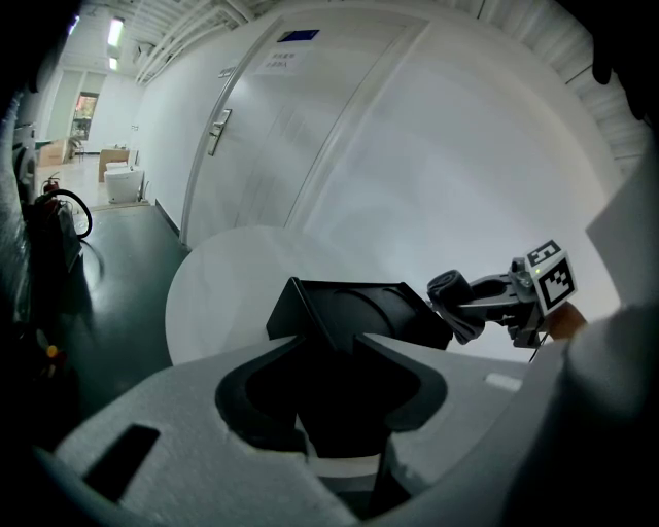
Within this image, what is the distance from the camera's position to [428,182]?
493mm

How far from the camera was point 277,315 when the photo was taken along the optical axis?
147mm

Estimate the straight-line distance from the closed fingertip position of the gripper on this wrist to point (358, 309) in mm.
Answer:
51

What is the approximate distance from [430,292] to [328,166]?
2.006 feet

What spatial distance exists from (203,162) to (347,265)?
1.29 m

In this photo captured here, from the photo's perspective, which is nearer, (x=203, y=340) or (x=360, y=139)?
(x=203, y=340)

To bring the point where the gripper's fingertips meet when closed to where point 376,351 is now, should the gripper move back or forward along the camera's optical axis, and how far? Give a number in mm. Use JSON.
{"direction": "back", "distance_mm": 23}

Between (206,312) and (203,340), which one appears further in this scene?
(206,312)

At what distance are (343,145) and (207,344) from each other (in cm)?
73.8

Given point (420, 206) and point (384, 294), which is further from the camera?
point (420, 206)

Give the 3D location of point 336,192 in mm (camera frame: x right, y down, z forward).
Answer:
(29, -284, 617)

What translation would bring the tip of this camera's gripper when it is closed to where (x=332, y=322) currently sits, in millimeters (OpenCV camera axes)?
(-6, 0, 19)

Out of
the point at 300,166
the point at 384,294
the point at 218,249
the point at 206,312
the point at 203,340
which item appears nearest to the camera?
the point at 203,340

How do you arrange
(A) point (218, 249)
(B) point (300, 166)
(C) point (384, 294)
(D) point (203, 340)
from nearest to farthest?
1. (D) point (203, 340)
2. (C) point (384, 294)
3. (A) point (218, 249)
4. (B) point (300, 166)

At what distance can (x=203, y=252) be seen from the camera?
0.21m

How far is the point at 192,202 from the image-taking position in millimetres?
977

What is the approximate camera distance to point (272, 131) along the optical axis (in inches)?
25.02

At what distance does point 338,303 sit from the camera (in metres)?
0.15

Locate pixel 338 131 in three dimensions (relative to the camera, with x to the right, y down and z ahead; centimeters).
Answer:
(3.8, -55.3, 54.7)

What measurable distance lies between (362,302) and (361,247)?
489mm

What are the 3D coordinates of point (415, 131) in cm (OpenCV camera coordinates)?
(33.9, -51.0, 45.6)

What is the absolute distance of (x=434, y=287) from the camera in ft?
0.72

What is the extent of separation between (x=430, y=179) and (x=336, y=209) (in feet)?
1.30

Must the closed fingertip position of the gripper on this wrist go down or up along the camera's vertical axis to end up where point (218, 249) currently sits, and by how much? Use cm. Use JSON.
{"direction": "up", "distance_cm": 7.3}

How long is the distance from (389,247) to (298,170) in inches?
20.97

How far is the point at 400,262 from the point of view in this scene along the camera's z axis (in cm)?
59.7

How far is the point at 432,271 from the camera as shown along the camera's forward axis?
556mm
